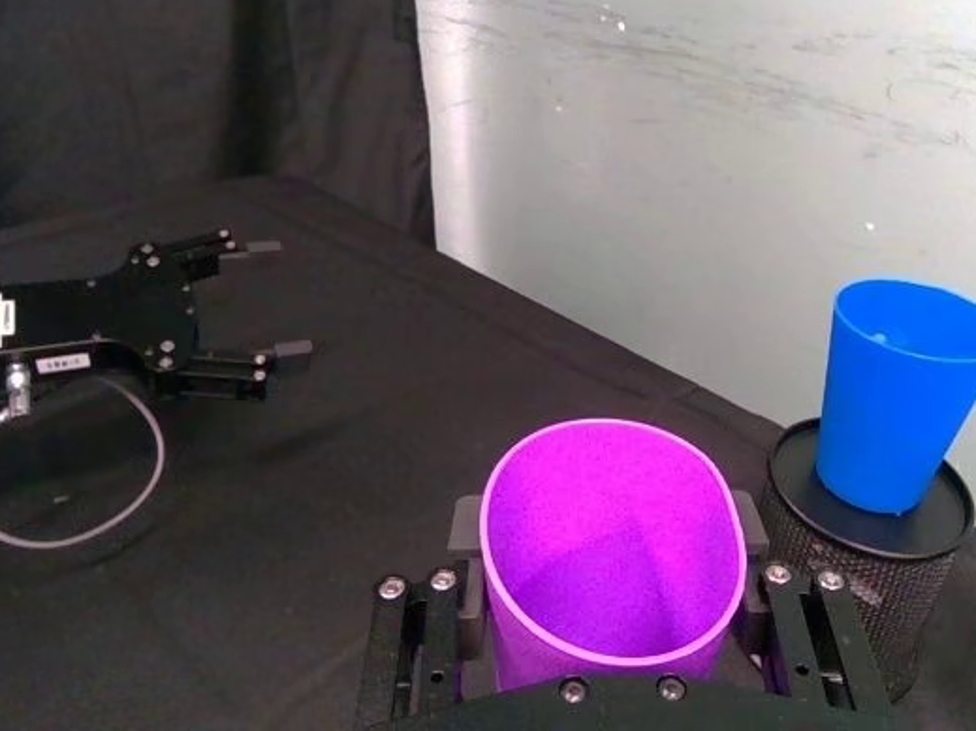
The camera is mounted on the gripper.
- camera-to-blue cup at (x=896, y=438) distance: 27.9cm
- the blue cup at (x=896, y=438) long side: 9.6cm
- the blue cup at (x=896, y=438) ↔ the purple cup at (x=612, y=534) distance: 16.1cm
